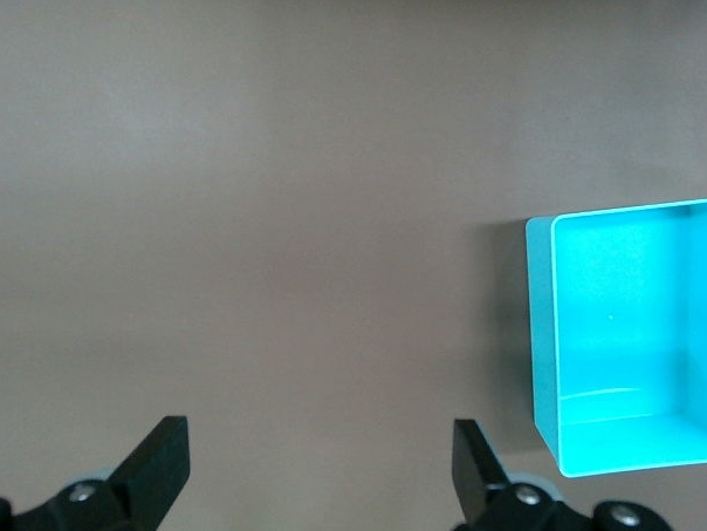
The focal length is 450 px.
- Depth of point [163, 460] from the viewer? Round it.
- Somewhere near 0.13 m.
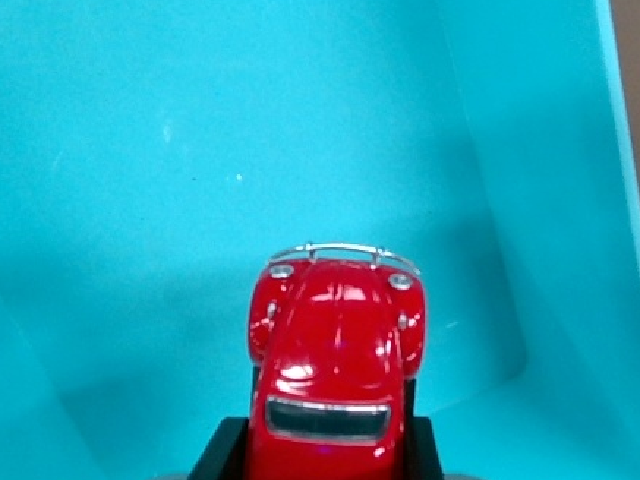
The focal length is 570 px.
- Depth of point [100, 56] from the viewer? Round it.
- Somewhere near 0.23 m.
